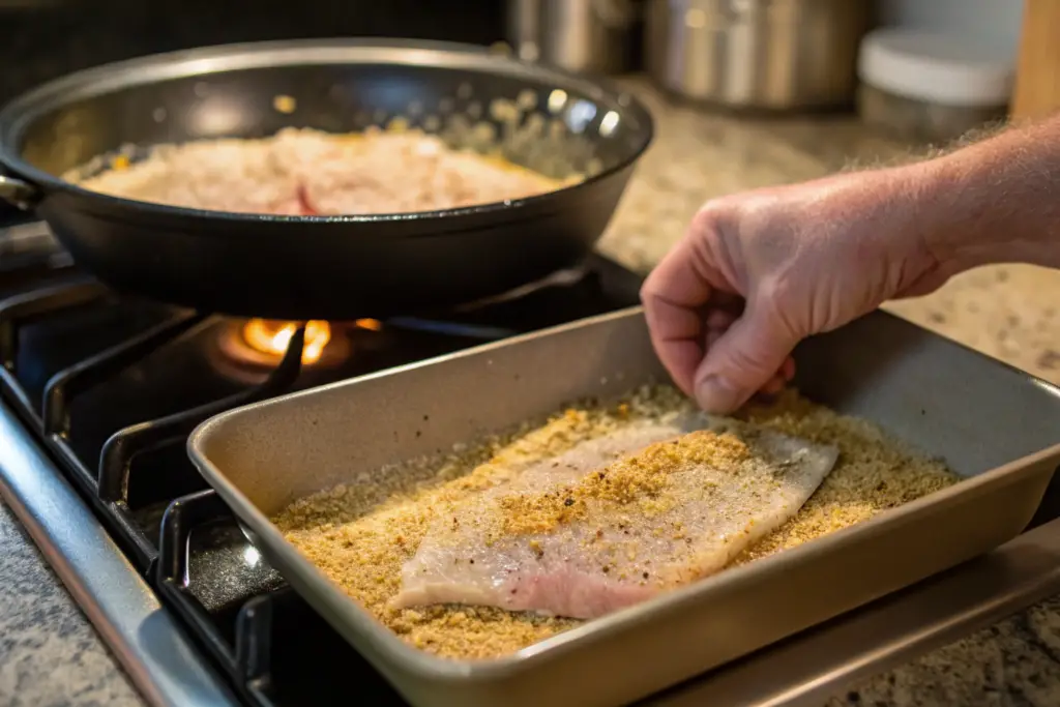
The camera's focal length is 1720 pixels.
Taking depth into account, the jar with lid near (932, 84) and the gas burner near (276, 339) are 18.7in apart.
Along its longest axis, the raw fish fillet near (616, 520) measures 6.8in.
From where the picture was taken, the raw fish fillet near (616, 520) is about 25.7in away.
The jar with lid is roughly 3.9in across.
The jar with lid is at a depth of 42.8in.
